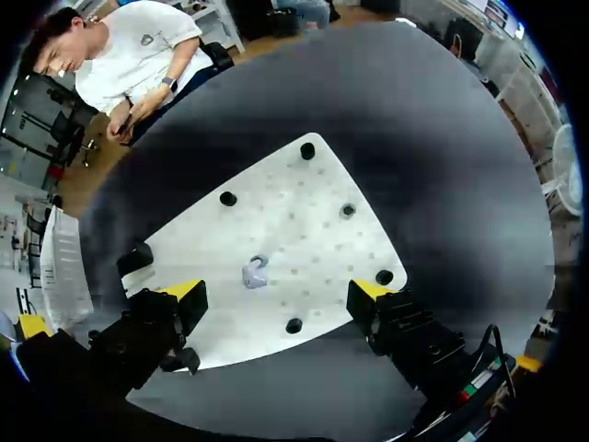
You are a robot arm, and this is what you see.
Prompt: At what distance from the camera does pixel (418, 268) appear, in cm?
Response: about 13.5 cm

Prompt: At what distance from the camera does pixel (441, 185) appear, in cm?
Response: about 14.2 cm

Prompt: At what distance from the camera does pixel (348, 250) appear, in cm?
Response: about 14.5 cm

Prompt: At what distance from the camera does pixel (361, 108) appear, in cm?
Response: about 17.1 cm

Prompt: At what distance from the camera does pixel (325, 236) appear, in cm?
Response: about 15.1 cm

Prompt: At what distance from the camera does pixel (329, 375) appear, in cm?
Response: about 13.0 cm

